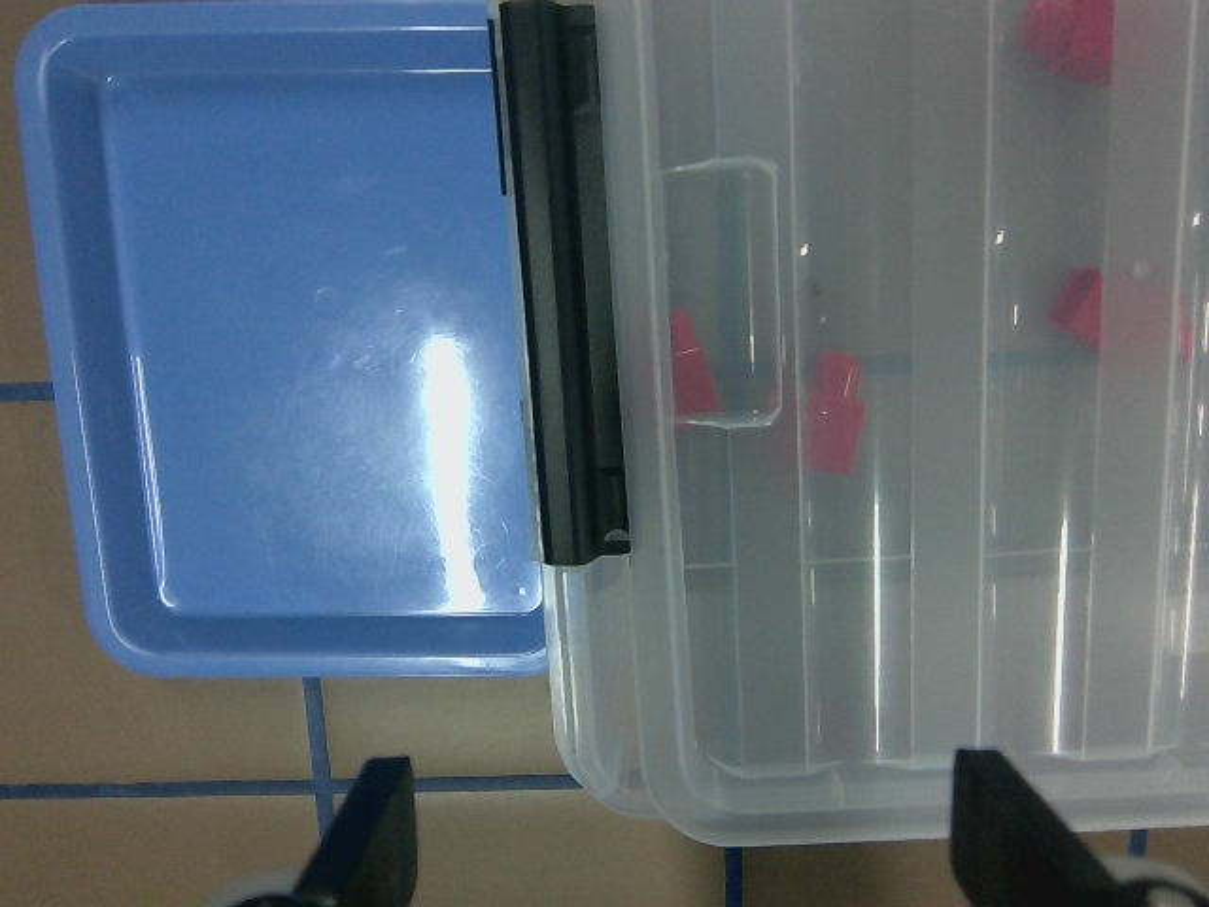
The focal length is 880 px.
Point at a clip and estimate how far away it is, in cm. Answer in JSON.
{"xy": [567, 284], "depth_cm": 27.1}
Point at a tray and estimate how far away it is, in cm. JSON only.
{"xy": [284, 378], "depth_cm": 45.5}
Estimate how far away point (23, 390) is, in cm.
45.9
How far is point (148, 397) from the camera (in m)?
0.46
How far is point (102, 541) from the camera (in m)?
0.45
